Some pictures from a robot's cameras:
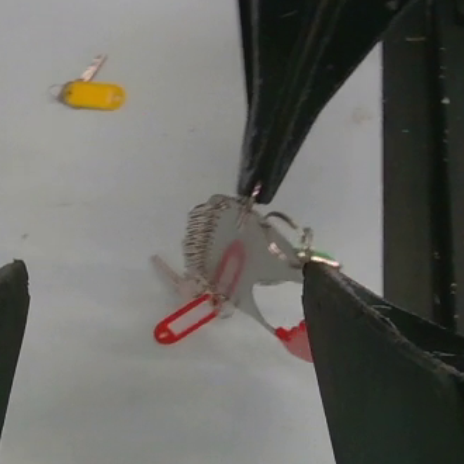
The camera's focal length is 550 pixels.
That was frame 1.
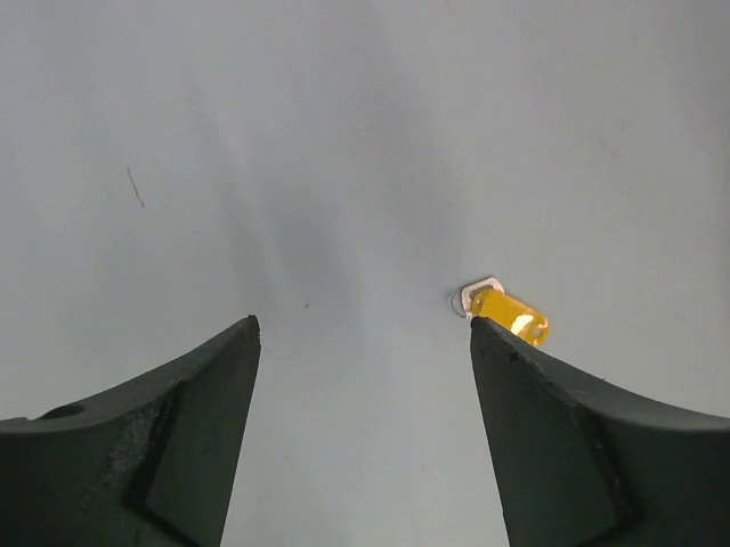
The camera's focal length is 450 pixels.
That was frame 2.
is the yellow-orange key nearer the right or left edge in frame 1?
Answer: left
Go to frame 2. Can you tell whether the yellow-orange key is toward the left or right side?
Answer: right
